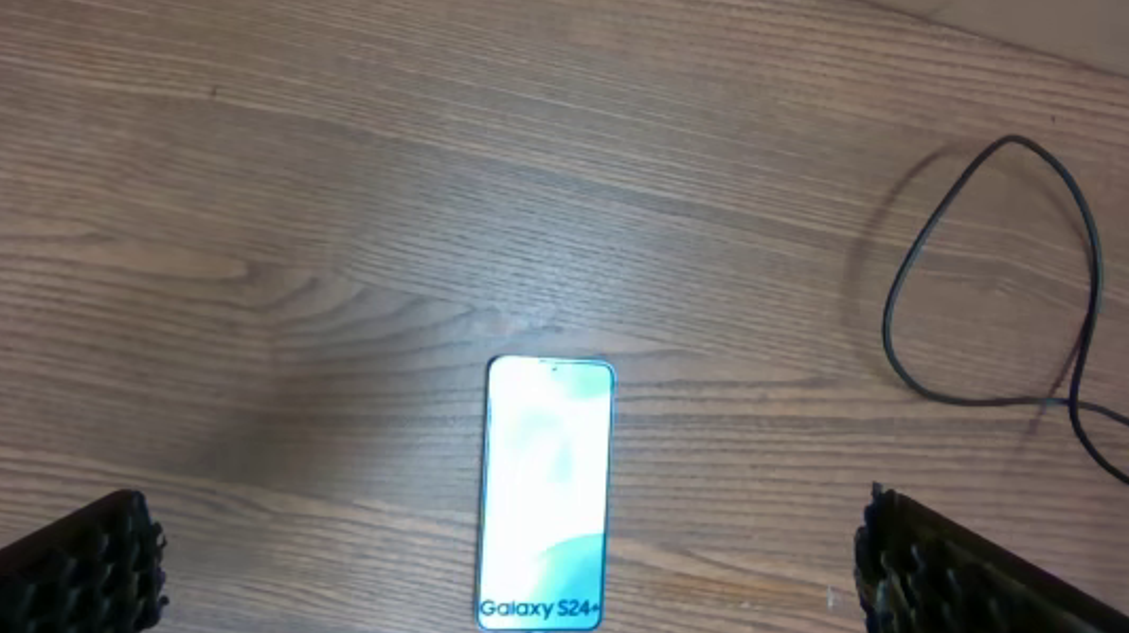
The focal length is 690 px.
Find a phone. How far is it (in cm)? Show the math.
Position in the image: (551, 394)
Edge pixels: (484, 492), (606, 498)
Apparent size = sqrt((606 - 484)^2 + (498 - 492)^2) = 122 px
Actual size: about 7.3 cm
Distance from the camera = focal length * actual size / apparent size = 690 * 7.3 / 122 = 41.3 cm
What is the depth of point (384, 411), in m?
0.396
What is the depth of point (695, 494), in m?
0.424
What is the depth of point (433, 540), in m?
0.397
